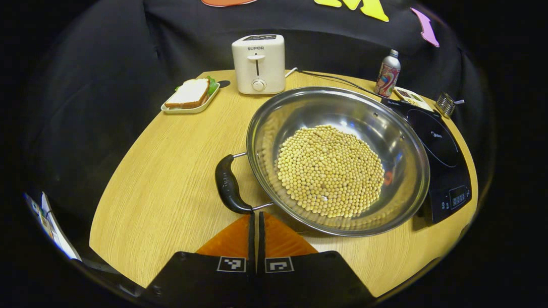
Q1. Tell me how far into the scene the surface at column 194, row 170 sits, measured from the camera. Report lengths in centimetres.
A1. 23.7 centimetres from the camera.

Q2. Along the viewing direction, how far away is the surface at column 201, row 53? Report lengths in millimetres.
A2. 502 millimetres.

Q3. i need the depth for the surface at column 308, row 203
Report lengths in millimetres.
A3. 200 millimetres.

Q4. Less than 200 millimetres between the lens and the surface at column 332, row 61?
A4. No.

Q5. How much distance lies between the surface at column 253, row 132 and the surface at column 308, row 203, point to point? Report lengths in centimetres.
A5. I'd say 12.6 centimetres.

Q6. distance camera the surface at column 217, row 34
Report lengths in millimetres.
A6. The depth is 434 millimetres.

